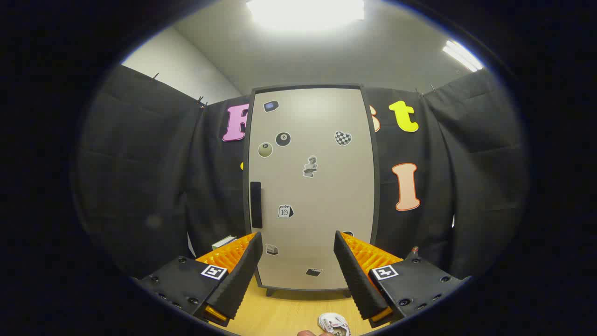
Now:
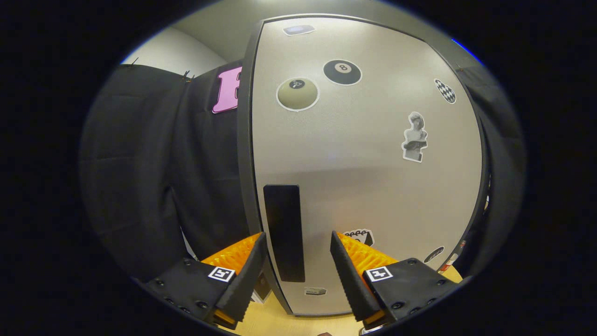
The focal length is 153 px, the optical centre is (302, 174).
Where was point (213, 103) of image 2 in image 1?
[223, 133]
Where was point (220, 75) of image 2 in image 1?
[228, 109]
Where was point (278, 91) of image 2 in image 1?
[258, 148]
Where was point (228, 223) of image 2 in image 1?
[227, 222]
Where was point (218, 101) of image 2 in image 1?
[227, 131]
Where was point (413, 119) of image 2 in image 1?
[310, 159]
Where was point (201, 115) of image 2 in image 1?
[213, 140]
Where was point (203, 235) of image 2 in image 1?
[204, 232]
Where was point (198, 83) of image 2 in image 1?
[211, 112]
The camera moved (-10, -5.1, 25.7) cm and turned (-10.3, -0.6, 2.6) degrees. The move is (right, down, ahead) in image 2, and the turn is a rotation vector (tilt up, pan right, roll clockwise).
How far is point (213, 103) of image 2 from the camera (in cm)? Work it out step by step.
Match in image 1: (223, 133)
Lens distortion: too large to triangulate
Depth ≈ 61.6 cm
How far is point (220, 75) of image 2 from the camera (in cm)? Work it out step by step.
Match in image 1: (228, 109)
Lens distortion: too large to triangulate
Depth ≈ 60.9 cm
